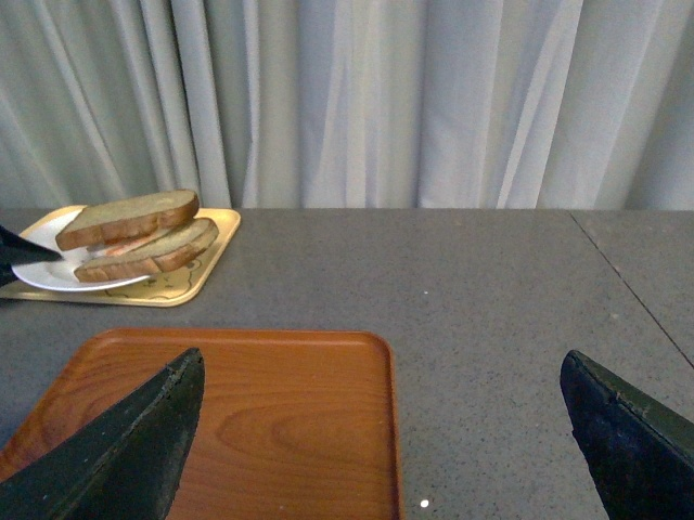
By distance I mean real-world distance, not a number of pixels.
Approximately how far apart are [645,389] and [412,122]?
0.437 meters

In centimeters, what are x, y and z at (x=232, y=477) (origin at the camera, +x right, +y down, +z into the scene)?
(-8.6, 15.9, 32.1)

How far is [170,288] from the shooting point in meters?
0.518

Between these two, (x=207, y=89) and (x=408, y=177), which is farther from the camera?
(x=408, y=177)

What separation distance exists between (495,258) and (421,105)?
0.238 meters

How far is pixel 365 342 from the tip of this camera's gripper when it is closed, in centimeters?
33.9

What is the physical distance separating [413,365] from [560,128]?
16.22 inches

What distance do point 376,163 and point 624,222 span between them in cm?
38.5

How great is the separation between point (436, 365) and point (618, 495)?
33.7 cm

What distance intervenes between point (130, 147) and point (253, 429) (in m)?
0.522

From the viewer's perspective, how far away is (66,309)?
49.4 centimetres

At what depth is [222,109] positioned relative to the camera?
622 millimetres

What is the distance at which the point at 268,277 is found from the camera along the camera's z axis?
535 millimetres

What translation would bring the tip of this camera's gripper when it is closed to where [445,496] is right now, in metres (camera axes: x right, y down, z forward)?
(0.063, 0.145, 0.209)

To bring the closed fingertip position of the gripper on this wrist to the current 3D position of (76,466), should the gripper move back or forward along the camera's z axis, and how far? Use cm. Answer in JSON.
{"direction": "back", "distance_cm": 3.7}

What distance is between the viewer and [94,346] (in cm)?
43.5

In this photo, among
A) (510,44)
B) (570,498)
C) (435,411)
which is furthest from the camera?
(510,44)

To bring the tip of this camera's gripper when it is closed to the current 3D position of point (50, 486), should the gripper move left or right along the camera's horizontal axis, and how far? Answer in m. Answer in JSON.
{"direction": "left", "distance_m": 0.049}

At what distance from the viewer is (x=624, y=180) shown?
2.201 feet

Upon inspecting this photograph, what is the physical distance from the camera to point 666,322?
1.522ft

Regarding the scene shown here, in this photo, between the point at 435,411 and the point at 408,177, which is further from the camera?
the point at 408,177

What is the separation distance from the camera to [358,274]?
1.771 feet

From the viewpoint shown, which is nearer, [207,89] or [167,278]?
[167,278]

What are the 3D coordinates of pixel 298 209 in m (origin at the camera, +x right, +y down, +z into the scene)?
(-0.077, -0.089, 0.691)

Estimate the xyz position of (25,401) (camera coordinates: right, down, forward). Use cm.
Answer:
(-29.0, 12.3, 38.5)

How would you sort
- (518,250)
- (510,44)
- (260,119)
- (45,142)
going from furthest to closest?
(45,142) > (260,119) > (518,250) > (510,44)

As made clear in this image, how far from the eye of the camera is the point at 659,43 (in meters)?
0.544
